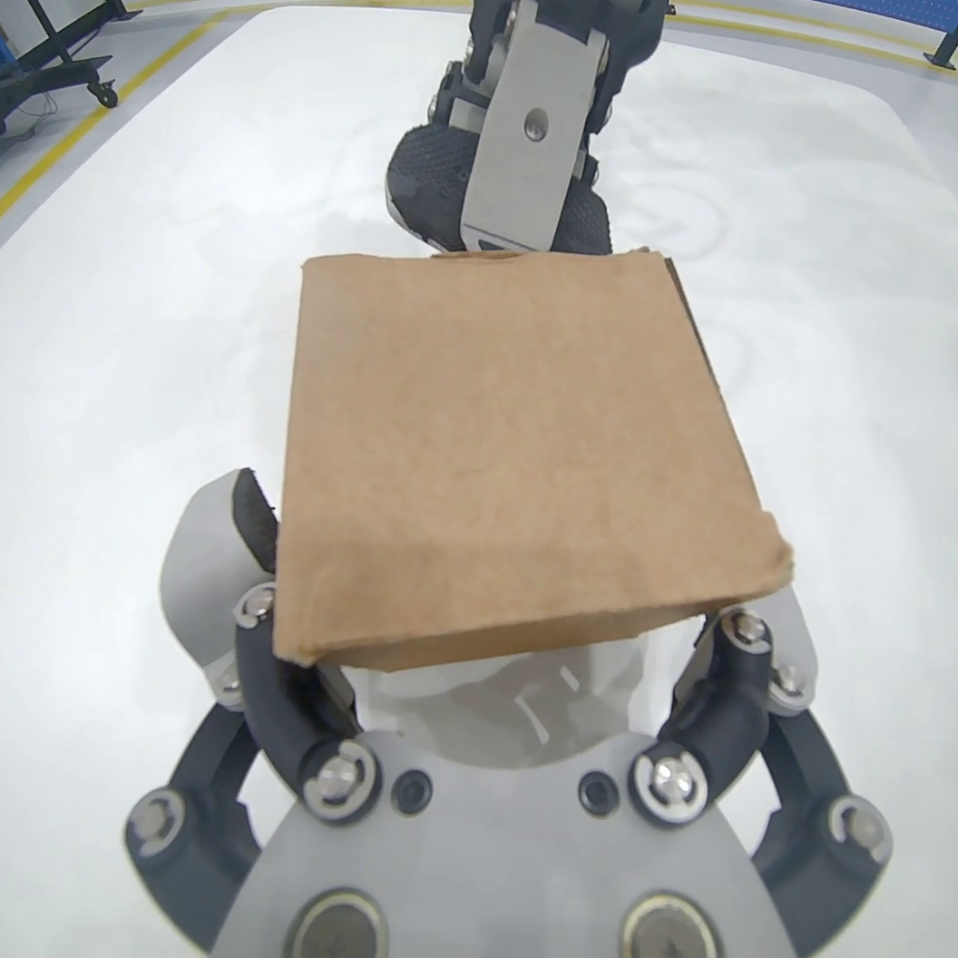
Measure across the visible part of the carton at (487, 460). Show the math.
Actual size ≈ 8.4 cm
Endpoints: (285, 464), (743, 456)
Apparent size = √((743 − 285)² + (464 − 456)²) = 458 px
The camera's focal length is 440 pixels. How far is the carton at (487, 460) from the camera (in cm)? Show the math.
Distance = focal length × actual size ÷ apparent size = 440 × 8.4 ÷ 458 = 8.1 cm
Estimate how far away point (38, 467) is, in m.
0.155
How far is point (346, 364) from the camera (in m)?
0.084
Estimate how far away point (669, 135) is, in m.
0.287
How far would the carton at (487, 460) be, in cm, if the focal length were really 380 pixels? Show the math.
Distance = focal length × actual size ÷ apparent size = 380 × 8.4 ÷ 458 = 7.0 cm
